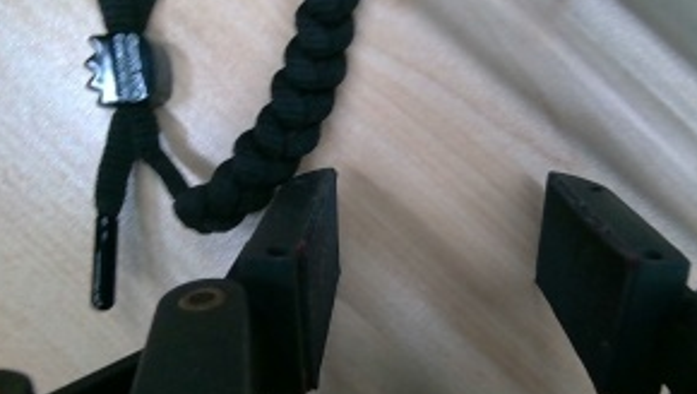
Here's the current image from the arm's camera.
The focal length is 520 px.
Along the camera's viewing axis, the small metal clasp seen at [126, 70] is 108 millimeters out.
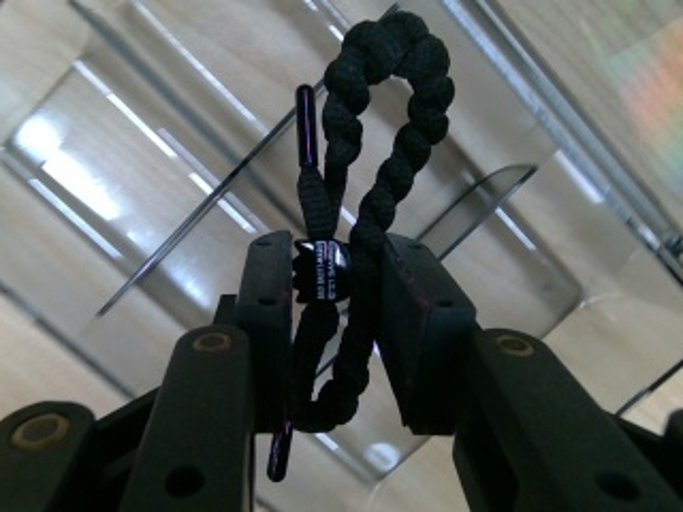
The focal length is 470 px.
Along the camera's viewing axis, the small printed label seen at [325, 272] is 96 millimeters out.
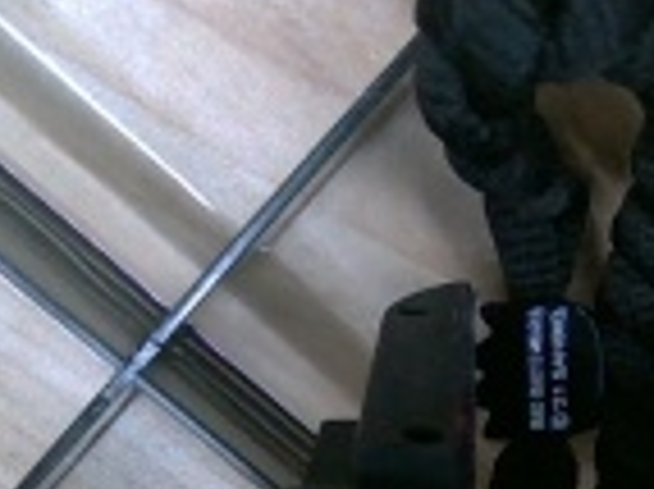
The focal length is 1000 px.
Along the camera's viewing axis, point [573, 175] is 88 millimeters out.
